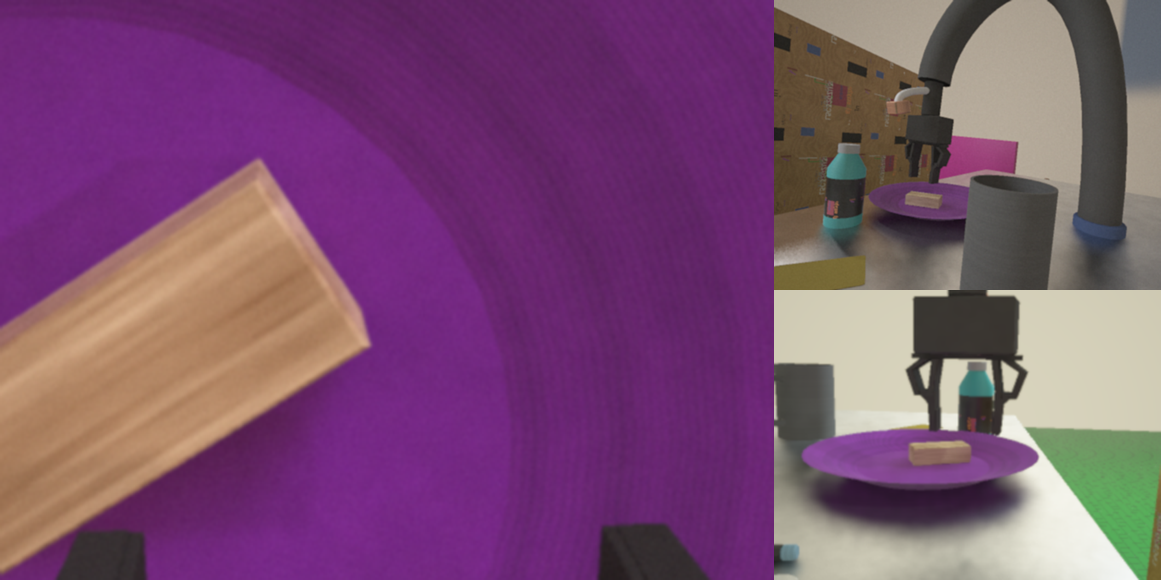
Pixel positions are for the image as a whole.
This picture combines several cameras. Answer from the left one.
- How far into the scene is the plate near column 85, row 68, counting from the camera, in metres?
= 0.171
- depth from camera for the block near column 129, row 369
I need it in metres.
= 0.163
- Give me the range from the camera to the surface at column 57, row 522. I need it in metres.
= 0.169
- Are the camera and the surface at column 136, row 445 separated by more than 0.13m?
= yes
- What's the distance between the block near column 129, row 369 and the plate near column 85, row 68, in metres?
= 0.048
- what depth is the surface at column 551, row 217 at
I need it in metres.
= 0.180
- What's the straight distance from the surface at column 551, row 217 over to the surface at column 661, row 179, in metres?
= 0.018
